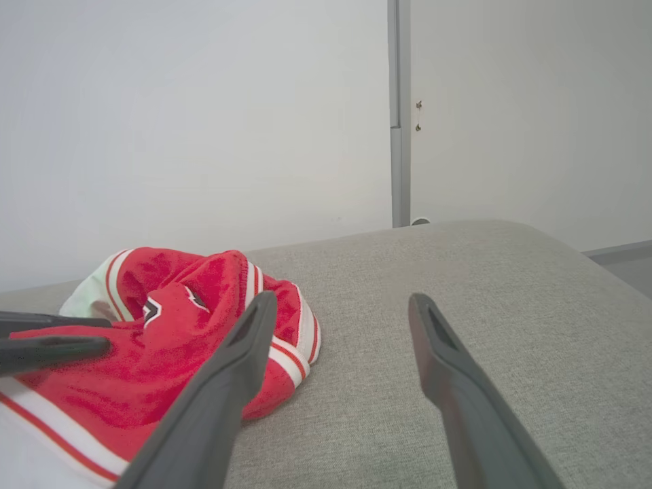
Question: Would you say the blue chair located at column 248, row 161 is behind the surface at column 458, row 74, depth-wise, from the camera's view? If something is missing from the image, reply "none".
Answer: none

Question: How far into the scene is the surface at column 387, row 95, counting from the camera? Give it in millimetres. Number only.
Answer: 517

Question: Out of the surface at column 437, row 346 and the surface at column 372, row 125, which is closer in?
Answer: surface at column 437, row 346

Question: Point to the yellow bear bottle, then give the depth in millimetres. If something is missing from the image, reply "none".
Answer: none

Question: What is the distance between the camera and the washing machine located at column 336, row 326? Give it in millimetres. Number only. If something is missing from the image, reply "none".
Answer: none

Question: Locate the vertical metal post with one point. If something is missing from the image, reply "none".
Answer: column 399, row 115

